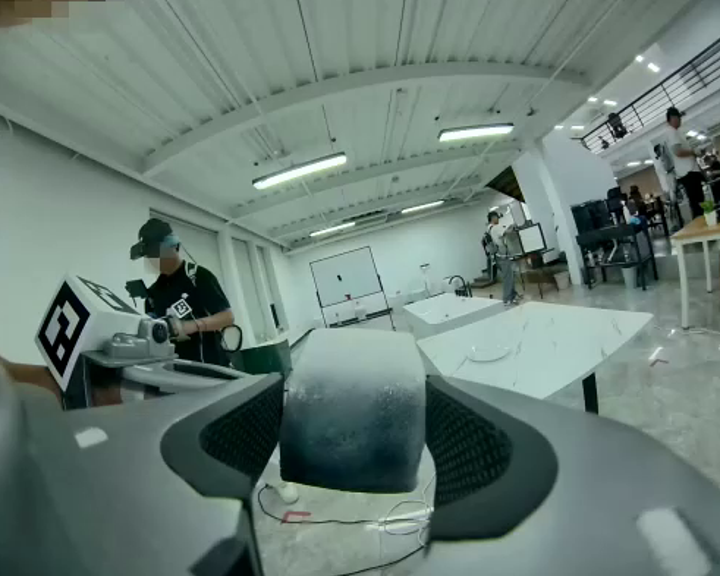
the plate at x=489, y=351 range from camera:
74.0 centimetres
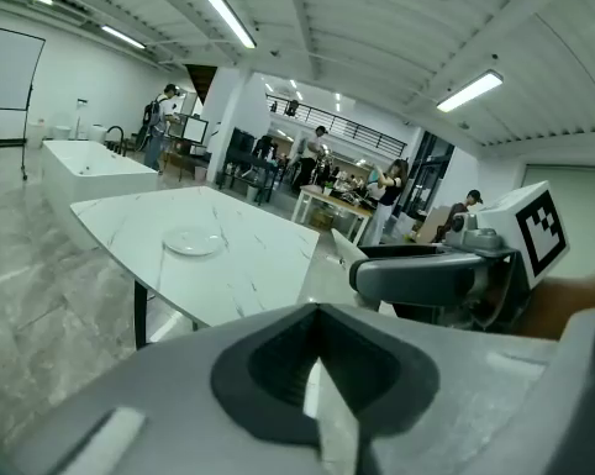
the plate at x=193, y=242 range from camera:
50.0 centimetres
